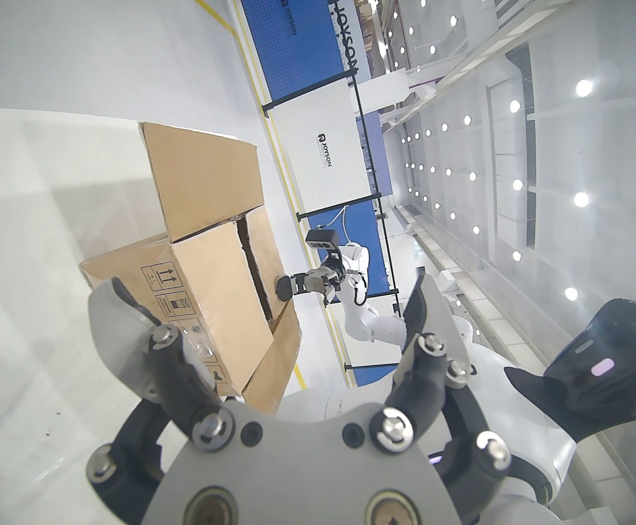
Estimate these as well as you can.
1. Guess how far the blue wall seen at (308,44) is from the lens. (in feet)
8.4 ft
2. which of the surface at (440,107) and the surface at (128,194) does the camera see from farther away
The surface at (440,107)
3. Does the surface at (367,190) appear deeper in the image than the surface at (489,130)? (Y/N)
N
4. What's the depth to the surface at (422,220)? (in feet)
22.7 ft
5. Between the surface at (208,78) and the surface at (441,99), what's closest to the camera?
The surface at (208,78)
